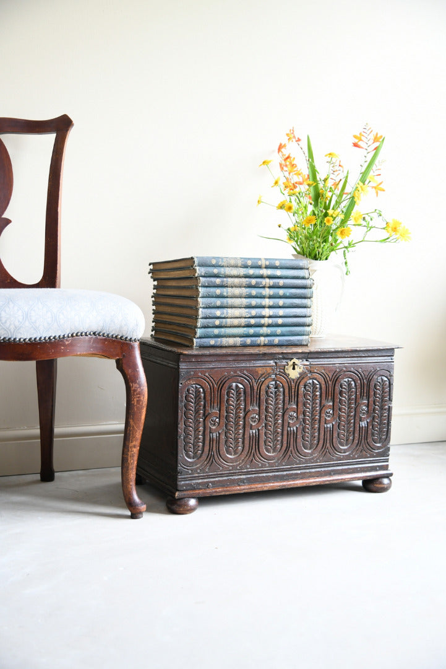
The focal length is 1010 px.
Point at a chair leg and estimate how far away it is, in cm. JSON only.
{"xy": [132, 424], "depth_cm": 209.2}
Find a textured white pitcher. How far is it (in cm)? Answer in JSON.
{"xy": [325, 292], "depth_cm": 245.3}
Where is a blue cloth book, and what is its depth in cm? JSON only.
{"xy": [232, 302], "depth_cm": 220.7}
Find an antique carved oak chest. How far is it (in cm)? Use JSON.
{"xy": [265, 417], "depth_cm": 224.0}
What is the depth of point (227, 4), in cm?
261.7
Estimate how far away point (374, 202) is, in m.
2.83
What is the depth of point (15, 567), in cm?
187.2
